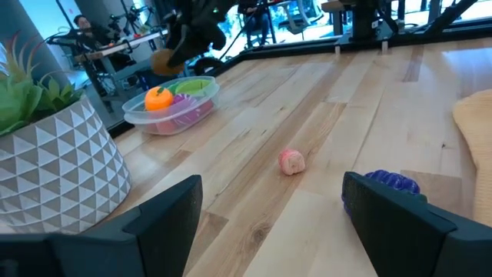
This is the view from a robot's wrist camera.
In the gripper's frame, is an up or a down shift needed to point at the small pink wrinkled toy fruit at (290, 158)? down
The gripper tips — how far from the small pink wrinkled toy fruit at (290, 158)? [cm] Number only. 15.9
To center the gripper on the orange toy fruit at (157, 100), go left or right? left
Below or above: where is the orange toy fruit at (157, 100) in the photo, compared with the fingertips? above
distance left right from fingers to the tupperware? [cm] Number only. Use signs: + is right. -15.1
